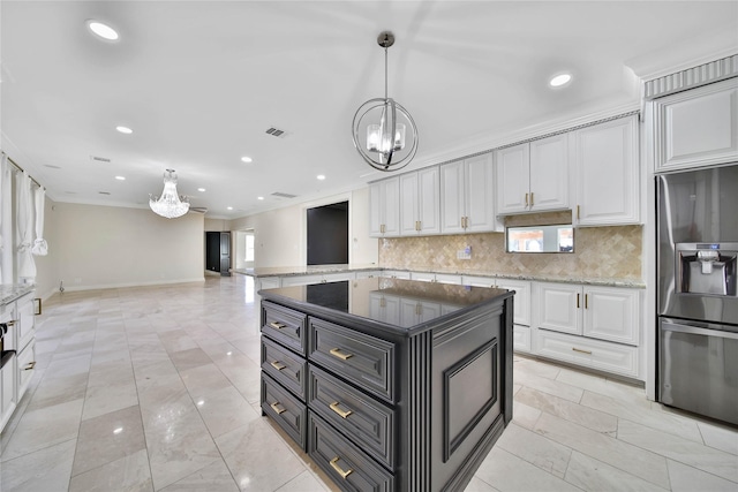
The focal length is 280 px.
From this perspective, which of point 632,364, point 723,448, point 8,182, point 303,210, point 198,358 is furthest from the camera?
point 303,210

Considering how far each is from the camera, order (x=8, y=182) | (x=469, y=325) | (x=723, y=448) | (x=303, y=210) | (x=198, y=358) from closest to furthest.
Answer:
(x=469, y=325)
(x=723, y=448)
(x=198, y=358)
(x=8, y=182)
(x=303, y=210)

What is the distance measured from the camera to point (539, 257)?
130 inches

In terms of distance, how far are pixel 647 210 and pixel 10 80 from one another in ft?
16.7

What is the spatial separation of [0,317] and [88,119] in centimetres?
225

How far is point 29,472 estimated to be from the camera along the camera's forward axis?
57.0 inches

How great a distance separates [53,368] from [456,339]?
3.85 m

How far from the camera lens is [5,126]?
3.04 m

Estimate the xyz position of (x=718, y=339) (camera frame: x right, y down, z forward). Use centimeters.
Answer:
(236, 63, 187)

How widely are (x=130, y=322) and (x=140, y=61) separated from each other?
4.12 metres

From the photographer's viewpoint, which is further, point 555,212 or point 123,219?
point 123,219

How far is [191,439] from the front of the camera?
171 cm

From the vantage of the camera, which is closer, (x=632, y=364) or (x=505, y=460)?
(x=505, y=460)

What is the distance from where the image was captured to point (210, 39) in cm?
179

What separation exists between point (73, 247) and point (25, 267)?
430 centimetres

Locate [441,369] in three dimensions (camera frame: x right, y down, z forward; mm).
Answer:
(309, 530, 1189)

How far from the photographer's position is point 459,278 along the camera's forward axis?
3.50 meters

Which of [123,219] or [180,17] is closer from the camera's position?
[180,17]

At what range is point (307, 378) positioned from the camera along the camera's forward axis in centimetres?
148

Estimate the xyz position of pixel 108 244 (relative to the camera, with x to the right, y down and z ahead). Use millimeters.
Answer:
(-7626, -34, 8125)

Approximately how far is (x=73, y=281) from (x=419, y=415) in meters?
10.6

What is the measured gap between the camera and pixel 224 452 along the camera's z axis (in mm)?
1607

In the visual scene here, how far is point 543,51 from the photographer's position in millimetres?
1914
